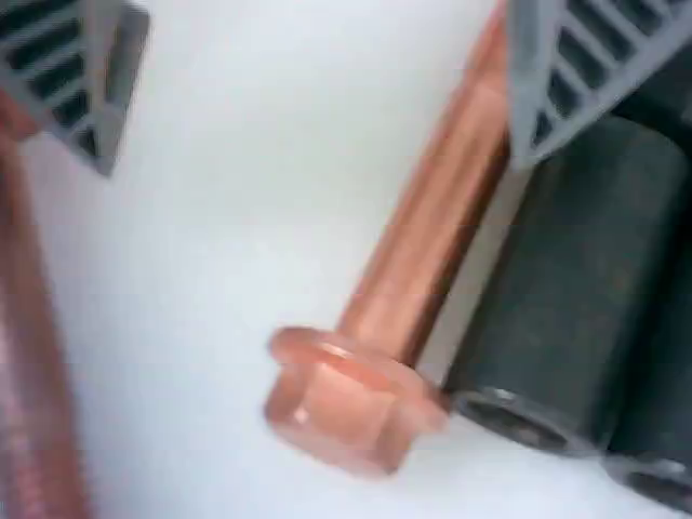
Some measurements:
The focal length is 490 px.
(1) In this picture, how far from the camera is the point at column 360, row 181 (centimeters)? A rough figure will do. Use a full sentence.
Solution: The point at column 360, row 181 lies at roughly 13 cm from the camera.
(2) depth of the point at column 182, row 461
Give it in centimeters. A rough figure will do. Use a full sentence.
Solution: In this image, the depth of the point at column 182, row 461 is roughly 16 cm.
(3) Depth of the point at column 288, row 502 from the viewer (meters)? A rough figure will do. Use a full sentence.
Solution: From the lens, the point at column 288, row 502 is about 0.16 m away.
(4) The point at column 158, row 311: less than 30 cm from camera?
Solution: yep
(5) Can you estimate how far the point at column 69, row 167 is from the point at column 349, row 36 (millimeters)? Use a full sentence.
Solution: The distance from the point at column 349, row 36 to the point at column 69, row 167 is 80 mm.
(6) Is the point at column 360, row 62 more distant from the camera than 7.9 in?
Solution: nope
